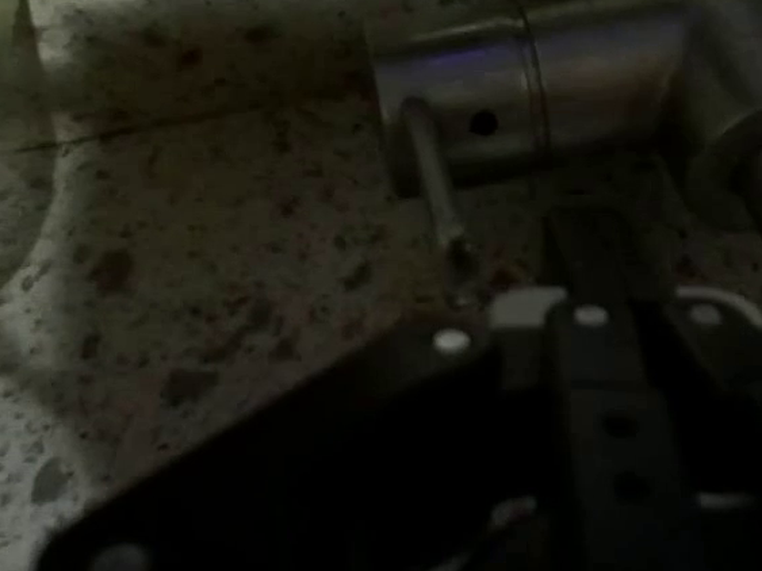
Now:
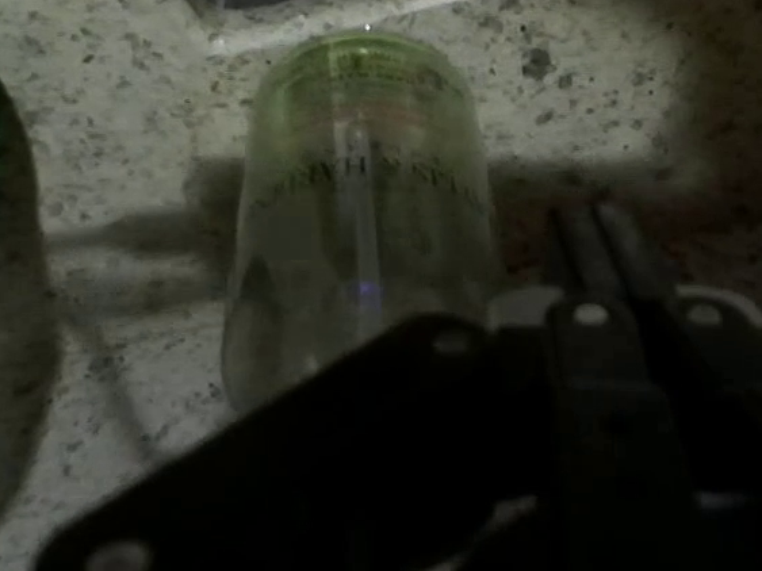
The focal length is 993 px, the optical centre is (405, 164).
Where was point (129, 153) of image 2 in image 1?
out of view
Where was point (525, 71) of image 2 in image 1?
out of view
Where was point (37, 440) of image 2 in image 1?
out of view
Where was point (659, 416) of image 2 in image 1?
on the gripper
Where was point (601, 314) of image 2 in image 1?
on the gripper
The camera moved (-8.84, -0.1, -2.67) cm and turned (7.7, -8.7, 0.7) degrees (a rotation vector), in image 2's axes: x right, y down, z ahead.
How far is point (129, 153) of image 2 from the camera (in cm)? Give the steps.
Match in image 1: out of view, so can't triangulate
Estimated depth ≈ 32.7 cm
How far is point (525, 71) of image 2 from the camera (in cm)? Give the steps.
Match in image 1: out of view, so can't triangulate
Estimated depth ≈ 31.7 cm
